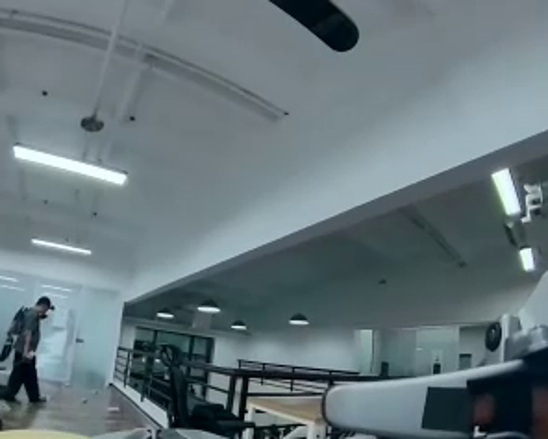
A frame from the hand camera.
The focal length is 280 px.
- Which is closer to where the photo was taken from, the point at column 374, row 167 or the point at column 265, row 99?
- The point at column 374, row 167
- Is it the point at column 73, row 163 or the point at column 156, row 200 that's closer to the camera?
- The point at column 73, row 163
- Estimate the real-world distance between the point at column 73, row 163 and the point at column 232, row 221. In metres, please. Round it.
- 1.8 metres
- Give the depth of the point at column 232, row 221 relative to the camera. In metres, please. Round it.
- 3.2 metres
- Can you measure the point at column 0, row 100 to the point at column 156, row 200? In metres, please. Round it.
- 3.0 metres
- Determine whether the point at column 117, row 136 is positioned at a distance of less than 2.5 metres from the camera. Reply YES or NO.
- NO
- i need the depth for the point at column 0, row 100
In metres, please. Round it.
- 2.3 metres
